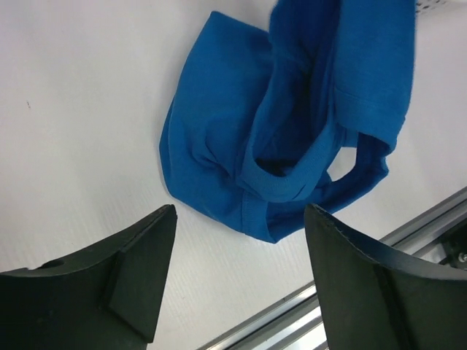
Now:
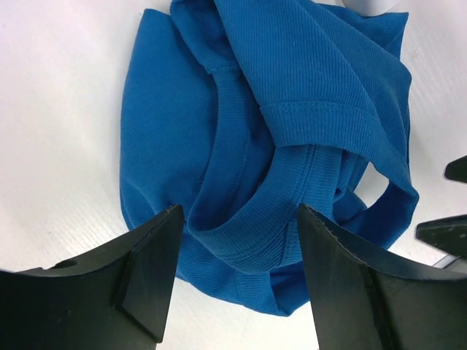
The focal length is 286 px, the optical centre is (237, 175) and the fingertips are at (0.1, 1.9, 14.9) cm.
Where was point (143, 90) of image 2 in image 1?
[203, 61]
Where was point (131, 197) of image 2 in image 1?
[175, 128]
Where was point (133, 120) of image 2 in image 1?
[193, 77]
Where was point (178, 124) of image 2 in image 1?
[226, 88]
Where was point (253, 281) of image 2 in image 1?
[254, 209]
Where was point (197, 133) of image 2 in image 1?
[238, 97]
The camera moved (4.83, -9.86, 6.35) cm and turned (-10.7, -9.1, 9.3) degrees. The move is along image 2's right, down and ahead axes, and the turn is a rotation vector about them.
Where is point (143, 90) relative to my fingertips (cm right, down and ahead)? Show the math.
Match in image 1: (203, 61)
Lens distortion: small
With the camera's turn undone = (203, 61) rotated by (10.7, 9.1, -9.3) degrees = (223, -1)
Parallax in y = -1 − 90 = -91 px
Pixels from centre = -1 − 175 = -176 px
Depth = (focal length × move down − pixels from centre × move ahead) / parallax = (286 × (-9.86) − (-176) × 6.35) / (-91) = (-2819.96 − (-1117.6)) / (-91) = -1702.36 / (-91) = 18.7 cm
Right of the camera = (x − centre x) × depth / focal length = (143 − 237) × 18.7 / 286 = -6.1 cm
Down from the camera = (y − centre y) × depth / focal length = (90 − 175) × 18.7 / 286 = -5.6 cm
Offset = (right, down, depth) − fingertips = (-6.1, -5.6, 18.7) − (0.1, 1.9, 14.9) = (-6.2, -7.5, 3.8) cm
Would the fingertips close on that exact spot? no
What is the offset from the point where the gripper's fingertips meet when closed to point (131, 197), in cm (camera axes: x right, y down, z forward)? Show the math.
Match in image 1: (175, 128)
Lens distortion: small
With the camera's turn undone = (175, 128) rotated by (10.7, 9.1, -9.3) degrees = (208, 80)
Parallax in y = 80 − 197 = -117 px
Pixels from centre = 80 − 175 = -95 px
Depth = (focal length × move down − pixels from centre × move ahead) / parallax = (286 × (-9.86) − (-95) × 6.35) / (-117) = (-2819.96 − (-603.25)) / (-117) = -2216.71 / (-117) = 18.9 cm
Right of the camera = (x − centre x) × depth / focal length = (131 − 237) × 18.9 / 286 = -7.0 cm
Down from the camera = (y − centre y) × depth / focal length = (197 − 175) × 18.9 / 286 = 1.5 cm
Offset = (right, down, depth) − fingertips = (-7.0, 1.5, 18.9) − (0.1, 1.9, 14.9) = (-7.1, -0.4, 4.0) cm
Would the fingertips close on that exact spot? no
